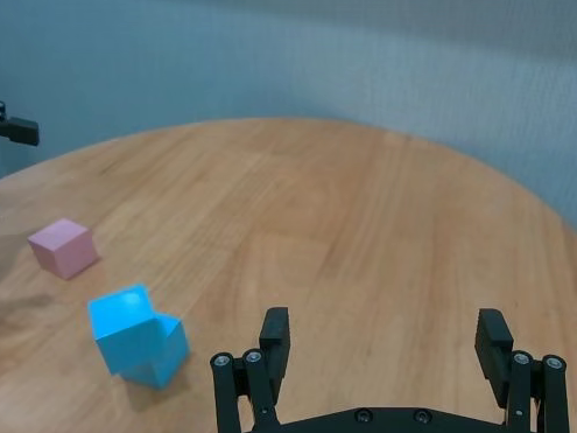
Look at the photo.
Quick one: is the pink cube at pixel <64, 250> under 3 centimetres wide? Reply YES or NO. NO
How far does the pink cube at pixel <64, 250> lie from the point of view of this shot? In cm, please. ~34 centimetres
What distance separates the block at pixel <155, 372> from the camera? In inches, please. ~10 inches
